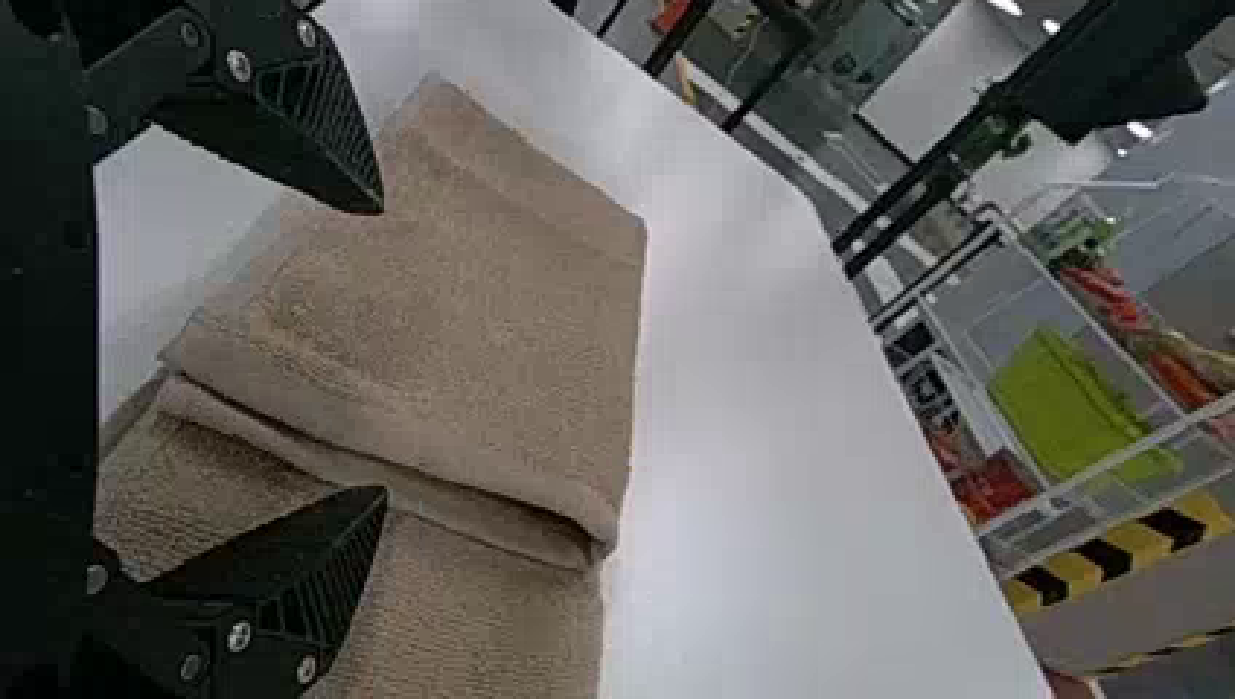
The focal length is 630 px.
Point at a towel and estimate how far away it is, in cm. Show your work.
Pixel: (406, 359)
Opposite edges: (232, 283), (615, 543)
Span in pixels = √((615 − 232)² + (543 − 283)²) = 463 px
Real span ≈ 16.6 cm
Depth = focal length × real span / span in pixels = 630 × 16.6 / 463 = 22.6 cm
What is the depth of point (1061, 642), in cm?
212.0
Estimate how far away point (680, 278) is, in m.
0.481
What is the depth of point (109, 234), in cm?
21.9
